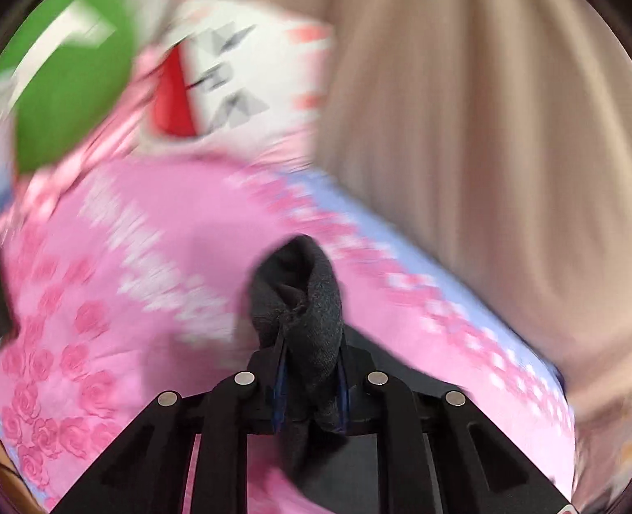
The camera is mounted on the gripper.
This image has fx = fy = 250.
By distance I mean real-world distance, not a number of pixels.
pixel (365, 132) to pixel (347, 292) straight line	31cm
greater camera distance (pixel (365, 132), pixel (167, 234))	pixel (365, 132)
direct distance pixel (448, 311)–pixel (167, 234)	44cm
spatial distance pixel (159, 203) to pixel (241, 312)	18cm
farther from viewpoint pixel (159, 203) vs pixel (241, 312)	pixel (159, 203)
